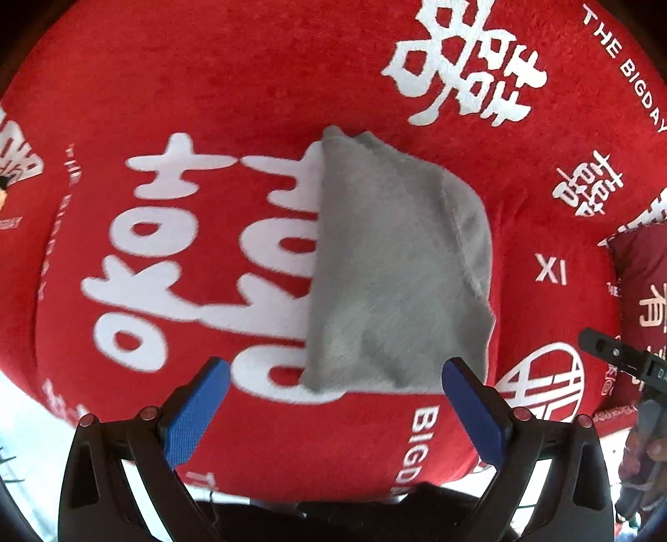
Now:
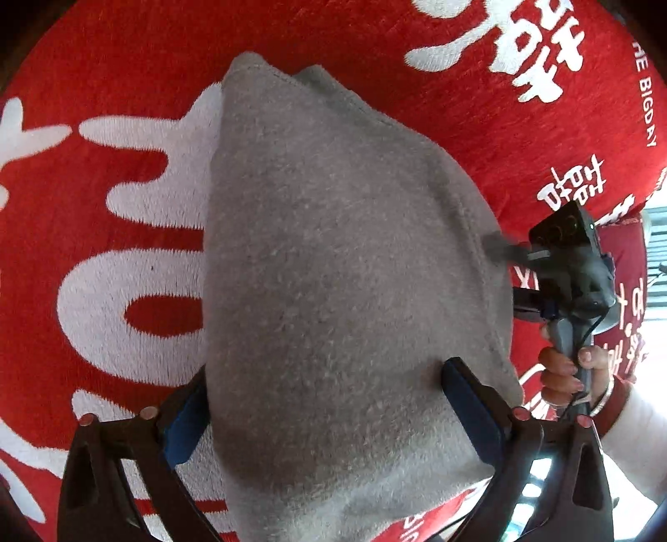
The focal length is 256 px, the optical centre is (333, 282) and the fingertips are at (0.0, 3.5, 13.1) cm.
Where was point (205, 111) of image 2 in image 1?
[314, 157]
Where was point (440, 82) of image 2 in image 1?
[433, 129]
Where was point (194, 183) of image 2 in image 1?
[313, 192]
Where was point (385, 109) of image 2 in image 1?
[408, 150]
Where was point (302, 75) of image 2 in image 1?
[359, 138]
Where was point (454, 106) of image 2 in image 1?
[448, 141]
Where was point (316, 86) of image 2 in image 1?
[366, 144]
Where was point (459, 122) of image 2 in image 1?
[458, 149]
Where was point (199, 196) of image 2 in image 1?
[315, 197]
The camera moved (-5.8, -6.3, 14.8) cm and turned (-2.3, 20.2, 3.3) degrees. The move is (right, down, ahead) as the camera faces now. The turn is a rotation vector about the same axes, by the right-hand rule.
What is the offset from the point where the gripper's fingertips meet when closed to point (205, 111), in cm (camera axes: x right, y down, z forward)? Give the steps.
Match in image 1: (314, 157)
Lens distortion: too large to triangulate
Estimated depth ≈ 11.7 cm
Right of the camera ≈ -7.9 cm
Down from the camera ≈ -10.6 cm
Offset = (right, down, depth) − fingertips = (-7.9, -10.6, 11.7) − (0.0, 3.5, 13.1) = (-7.9, -14.1, -1.4) cm
Would the fingertips close on that exact spot? no
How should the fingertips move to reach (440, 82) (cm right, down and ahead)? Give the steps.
Match in image 1: (433, 129)
Lens distortion: large, but it has little effect on this depth
With the camera's turn undone = (433, 129) rotated by (2.3, -20.2, -3.3) degrees = (331, 122)
Parallax in x = 331 − 440 = -109 px
Pixels from centre = 331 − 333 = -2 px
Depth = (focal length × move right − pixels from centre × move ahead) ÷ parallax = (256 × (-5.8) − (-2) × 14.8) ÷ (-109) = (-1484.8 − (-29.6)) ÷ (-109) = -1455.2 ÷ (-109) = 13.4 cm
Right of the camera ≈ 8.1 cm
Down from the camera ≈ -14.9 cm
Offset = (right, down, depth) − fingertips = (8.1, -14.9, 13.4) − (0.0, 3.5, 13.1) = (8.1, -18.4, 0.3) cm
Would the fingertips close on that exact spot? no
